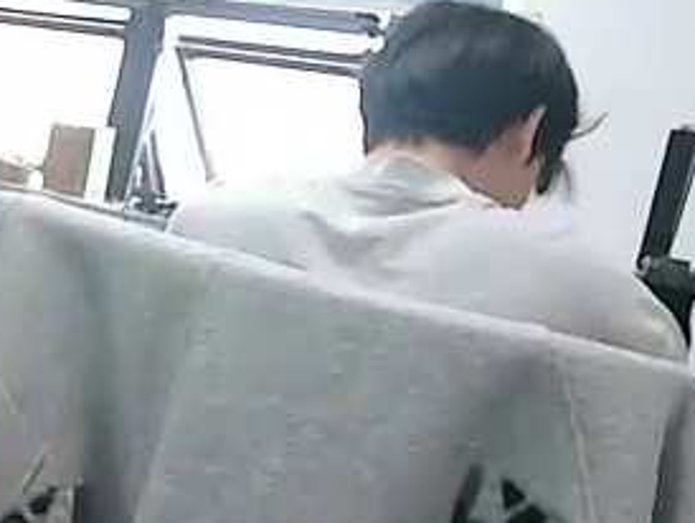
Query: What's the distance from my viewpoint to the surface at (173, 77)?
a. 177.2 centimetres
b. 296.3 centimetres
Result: b
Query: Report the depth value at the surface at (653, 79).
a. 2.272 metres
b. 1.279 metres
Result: a
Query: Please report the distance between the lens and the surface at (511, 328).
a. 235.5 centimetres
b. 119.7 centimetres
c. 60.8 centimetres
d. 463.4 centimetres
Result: c
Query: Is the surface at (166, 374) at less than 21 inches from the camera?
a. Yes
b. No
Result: b
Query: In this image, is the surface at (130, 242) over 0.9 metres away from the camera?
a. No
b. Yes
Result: a
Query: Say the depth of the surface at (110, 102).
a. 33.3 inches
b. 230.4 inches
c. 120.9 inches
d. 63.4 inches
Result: c
